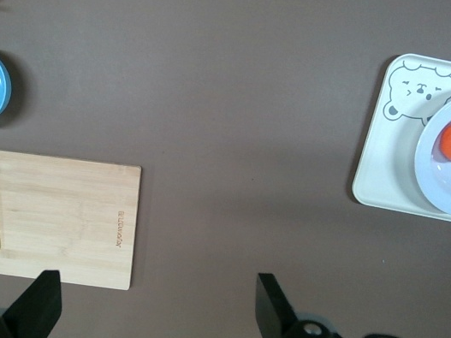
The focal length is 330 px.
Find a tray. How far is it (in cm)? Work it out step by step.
Location: (415, 89)
Edge pixels: (400, 210), (429, 57)
Size in pixels = sqrt((429 - 400)^2 + (210 - 57)^2) = 156 px
Actual size: about 26.8 cm
Distance from the camera = focal length * actual size / size in pixels = 330 * 26.8 / 156 = 56.7 cm
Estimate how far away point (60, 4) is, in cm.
55.2
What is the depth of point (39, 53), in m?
0.566
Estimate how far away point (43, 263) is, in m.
0.618
